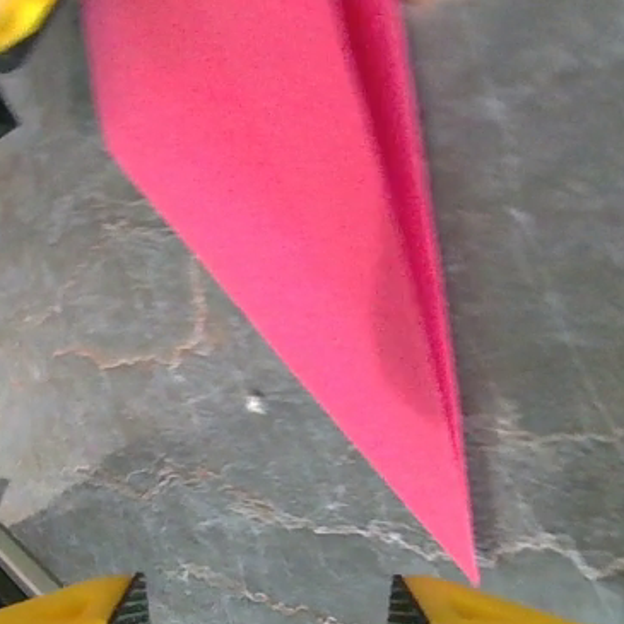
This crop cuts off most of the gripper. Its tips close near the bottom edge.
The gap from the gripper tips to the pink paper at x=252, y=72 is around 9 cm.
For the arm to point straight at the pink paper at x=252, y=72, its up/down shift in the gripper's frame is 7 cm up.
